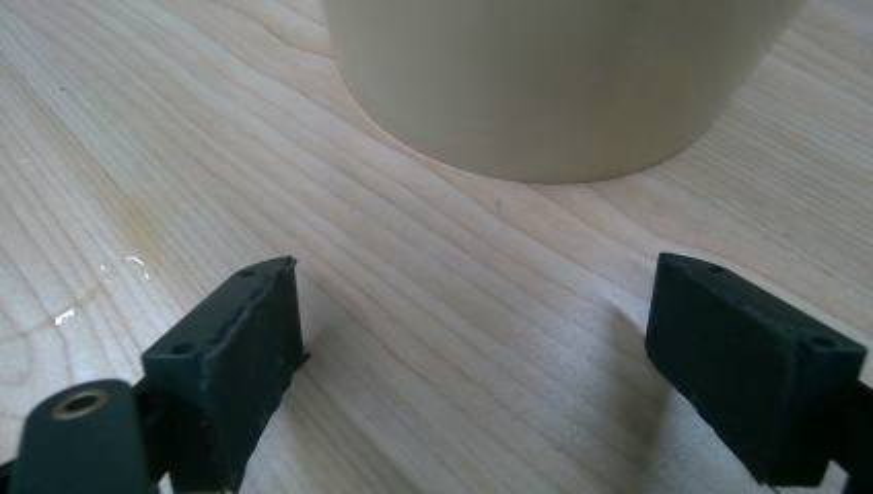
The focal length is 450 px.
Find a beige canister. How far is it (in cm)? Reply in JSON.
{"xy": [534, 89], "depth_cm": 9.7}
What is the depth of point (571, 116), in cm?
10.3
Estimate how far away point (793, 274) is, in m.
0.109
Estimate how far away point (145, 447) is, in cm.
4.9
